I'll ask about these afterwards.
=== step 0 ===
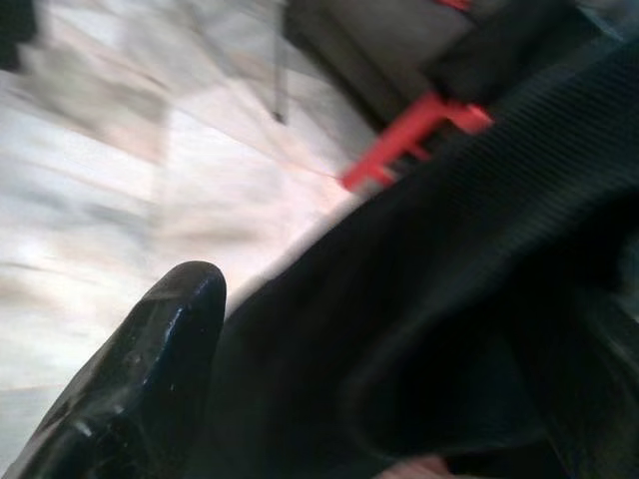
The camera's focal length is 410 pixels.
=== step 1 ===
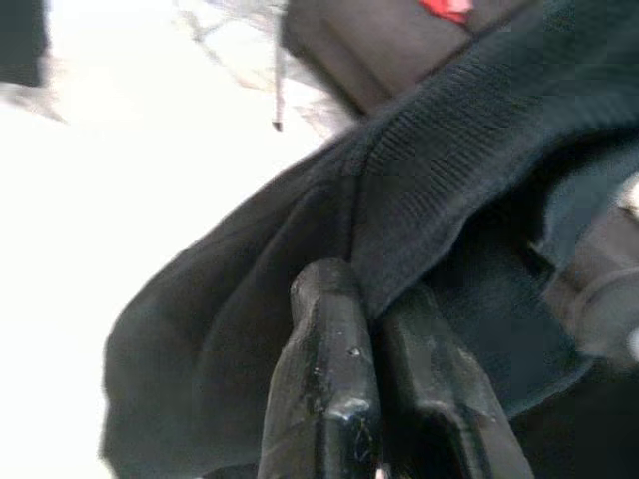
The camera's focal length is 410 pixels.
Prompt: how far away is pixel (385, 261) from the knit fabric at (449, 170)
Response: About 2.0 cm

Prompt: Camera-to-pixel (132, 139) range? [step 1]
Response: About 92.5 cm

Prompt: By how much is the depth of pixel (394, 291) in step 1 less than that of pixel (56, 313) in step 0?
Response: 58.5 cm

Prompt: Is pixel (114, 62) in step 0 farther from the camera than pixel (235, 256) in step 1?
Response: Yes

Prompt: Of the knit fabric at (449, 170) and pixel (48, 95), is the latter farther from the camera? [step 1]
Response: Yes

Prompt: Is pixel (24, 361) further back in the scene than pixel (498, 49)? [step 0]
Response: No

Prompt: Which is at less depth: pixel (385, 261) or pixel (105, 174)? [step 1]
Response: Pixel (385, 261)

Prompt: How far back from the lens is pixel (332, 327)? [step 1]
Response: About 6.4 cm

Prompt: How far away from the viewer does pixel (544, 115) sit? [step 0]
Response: About 6.7 cm

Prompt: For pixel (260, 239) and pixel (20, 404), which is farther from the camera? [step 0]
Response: Pixel (260, 239)

